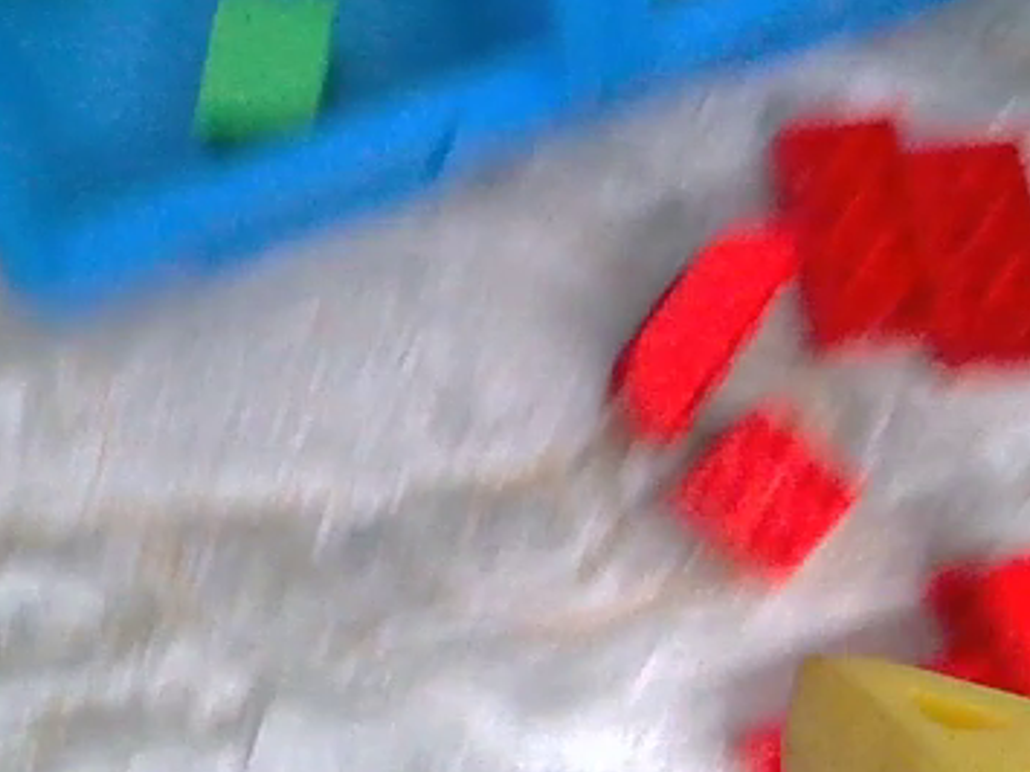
Do you know how wide the red lego at pixel (709, 314) is?
[1] 0.043m
[2] 0.082m
[3] 0.022m
[4] 0.011m
Answer: 3
What is the depth value of the red lego at pixel (709, 314)?
[1] 0.285m
[2] 0.154m
[3] 0.083m
Answer: 1
How long is the red lego at pixel (709, 314) please?
[1] 0.127m
[2] 0.063m
[3] 0.255m
[4] 0.512m
Answer: 2
